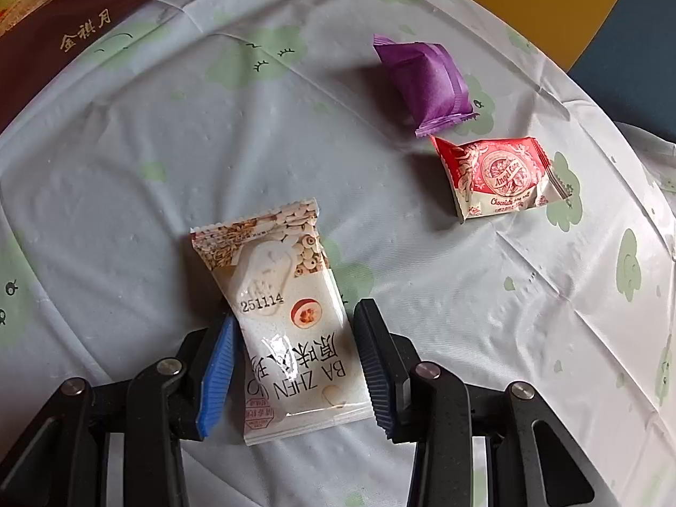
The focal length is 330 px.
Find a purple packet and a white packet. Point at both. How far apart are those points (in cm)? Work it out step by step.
Purple packet: pixel (423, 80), depth ~ 15.0 cm
White packet: pixel (277, 289), depth ~ 10.9 cm
Gap across the image ~ 11.8 cm
Depth gap = 15.0 - 10.9 = 4.1 cm
Straight-line distance = sqrt(gap across the image**2 + depth gap**2) = sqrt(11.8**2 + 4.1**2) = 12.5 cm
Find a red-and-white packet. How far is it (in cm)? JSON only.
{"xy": [492, 177], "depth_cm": 14.4}
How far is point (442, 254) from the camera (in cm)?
14.0
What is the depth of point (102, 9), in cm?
15.8
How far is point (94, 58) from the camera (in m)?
0.17
